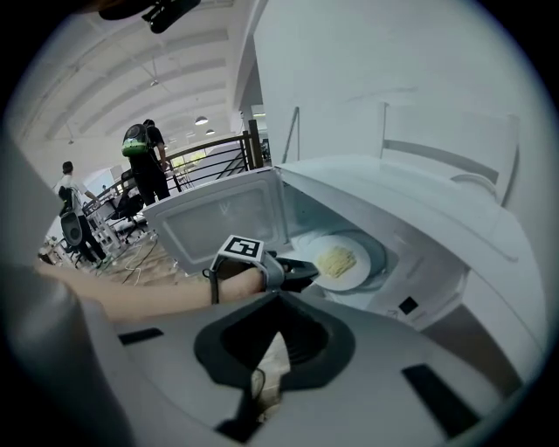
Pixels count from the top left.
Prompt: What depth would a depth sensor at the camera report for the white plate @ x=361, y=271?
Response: Its depth is about 25.4 centimetres.

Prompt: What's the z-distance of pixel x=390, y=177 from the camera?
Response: 15.3 centimetres or so.

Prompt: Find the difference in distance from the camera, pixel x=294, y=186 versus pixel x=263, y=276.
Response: Pixel x=294, y=186 sits 6.2 centimetres further back.

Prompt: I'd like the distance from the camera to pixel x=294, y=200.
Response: It's roughly 34.7 centimetres from the lens.

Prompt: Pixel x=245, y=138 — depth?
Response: 225.6 centimetres from the camera.

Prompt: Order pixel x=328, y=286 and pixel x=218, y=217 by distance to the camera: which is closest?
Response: Looks like pixel x=328, y=286.

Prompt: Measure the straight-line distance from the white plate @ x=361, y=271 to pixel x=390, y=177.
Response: Roughly 19.9 centimetres.

